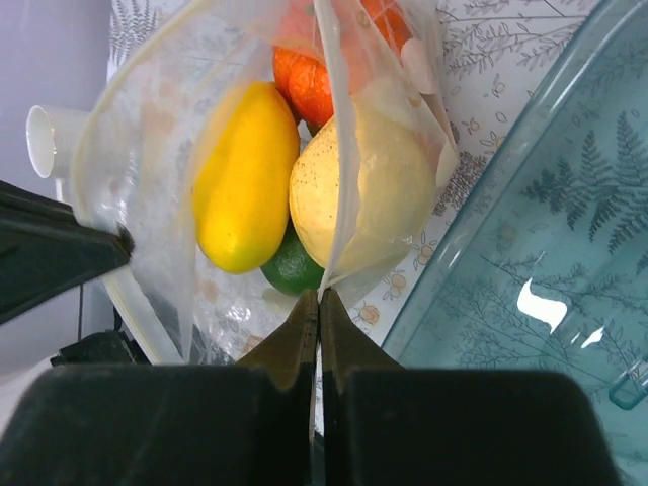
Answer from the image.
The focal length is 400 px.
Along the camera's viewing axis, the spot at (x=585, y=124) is 24.0 centimetres out.
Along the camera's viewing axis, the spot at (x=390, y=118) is 17.9 centimetres out.
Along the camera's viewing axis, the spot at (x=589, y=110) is 23.8 centimetres out.
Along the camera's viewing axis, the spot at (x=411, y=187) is 18.0 centimetres out.
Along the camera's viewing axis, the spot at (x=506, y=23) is 25.8 centimetres out.
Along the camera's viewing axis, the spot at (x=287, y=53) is 21.1 centimetres out.
